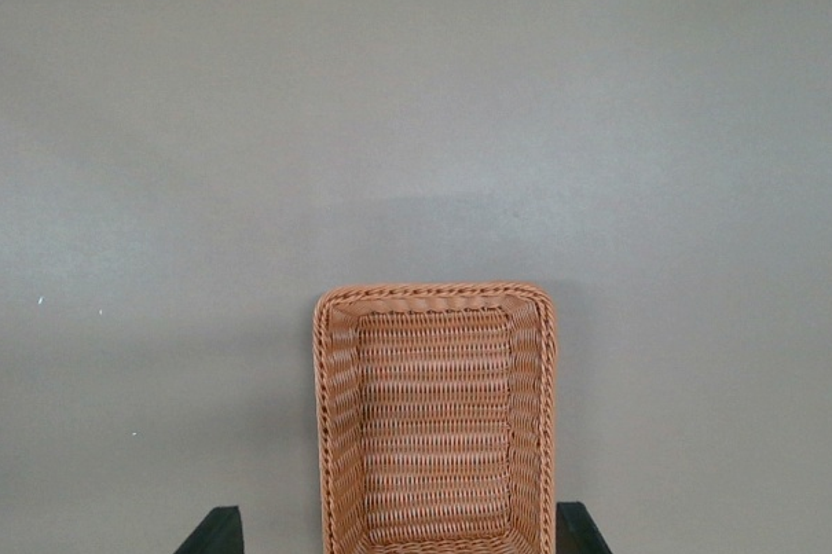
**Please say if the basket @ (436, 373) is on the left or right of the tool.**
right

